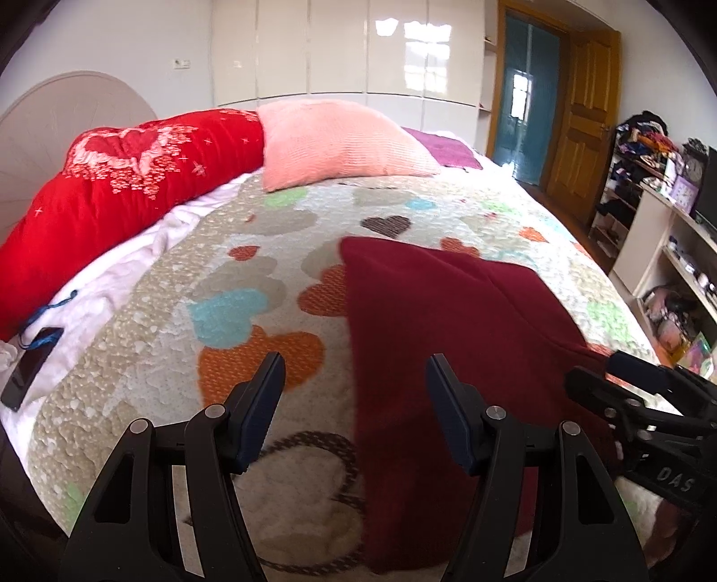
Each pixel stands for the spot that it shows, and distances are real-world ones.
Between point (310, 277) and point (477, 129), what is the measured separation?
2.621m

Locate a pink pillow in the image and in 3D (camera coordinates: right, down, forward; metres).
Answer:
[341,139], at (-0.029, -0.321, 0.512)

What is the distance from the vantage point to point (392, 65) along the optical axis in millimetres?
1467

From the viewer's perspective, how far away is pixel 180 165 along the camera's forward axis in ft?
1.432

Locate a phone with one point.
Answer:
(29, 372)

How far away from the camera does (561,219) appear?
6.251ft

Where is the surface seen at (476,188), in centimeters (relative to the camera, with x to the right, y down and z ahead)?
(28.7, -24.8, 57.5)

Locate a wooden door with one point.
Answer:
[578, 117]

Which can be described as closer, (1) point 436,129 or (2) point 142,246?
(2) point 142,246

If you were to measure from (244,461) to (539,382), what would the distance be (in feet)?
0.533

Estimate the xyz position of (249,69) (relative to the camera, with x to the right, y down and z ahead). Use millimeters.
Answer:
(-836, -1777, 1533)

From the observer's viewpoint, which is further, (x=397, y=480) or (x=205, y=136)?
(x=205, y=136)

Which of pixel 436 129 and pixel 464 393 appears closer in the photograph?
pixel 464 393

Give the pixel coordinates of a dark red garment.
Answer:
[453,340]

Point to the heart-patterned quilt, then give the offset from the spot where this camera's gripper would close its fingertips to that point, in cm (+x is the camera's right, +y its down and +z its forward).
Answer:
[251,278], offset (-12.2, -5.2, 18.1)

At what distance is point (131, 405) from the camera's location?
164mm

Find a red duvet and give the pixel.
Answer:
(126, 179)

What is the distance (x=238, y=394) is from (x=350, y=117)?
625 millimetres

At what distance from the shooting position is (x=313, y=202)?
473mm

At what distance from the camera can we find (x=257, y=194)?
50.7 cm

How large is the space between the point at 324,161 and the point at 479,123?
2.368 meters

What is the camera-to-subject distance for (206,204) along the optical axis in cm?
50.9

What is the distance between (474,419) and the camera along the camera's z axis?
0.074 meters
